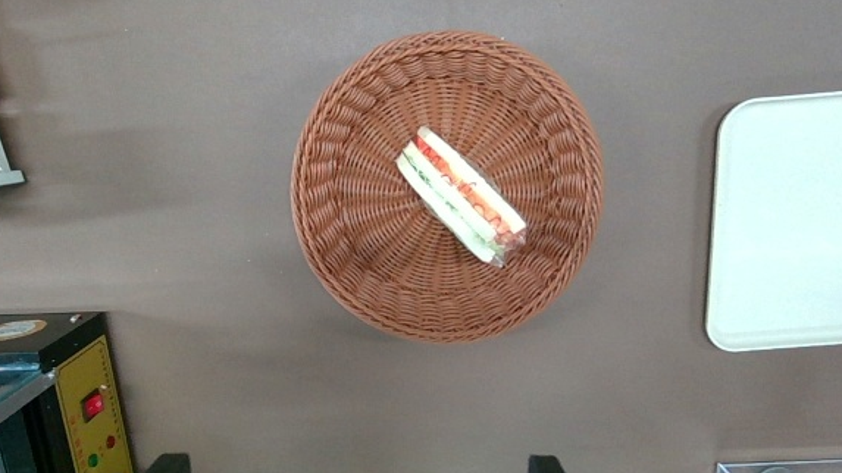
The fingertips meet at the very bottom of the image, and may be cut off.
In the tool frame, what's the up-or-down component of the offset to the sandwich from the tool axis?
7.1 cm up
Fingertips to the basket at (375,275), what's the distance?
44.1 cm
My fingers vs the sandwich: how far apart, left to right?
6.1 cm to the right
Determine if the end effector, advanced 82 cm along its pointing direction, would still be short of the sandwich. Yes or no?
no
